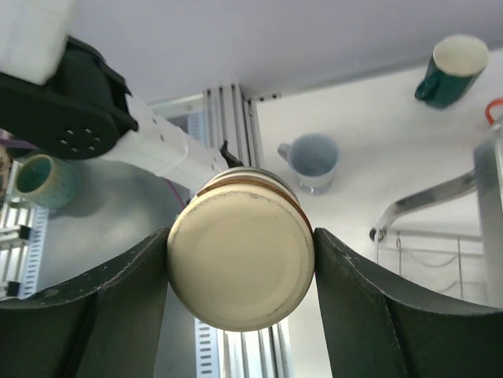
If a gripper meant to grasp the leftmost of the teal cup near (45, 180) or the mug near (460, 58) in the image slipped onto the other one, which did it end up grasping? The mug
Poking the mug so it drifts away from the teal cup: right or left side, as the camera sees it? Left
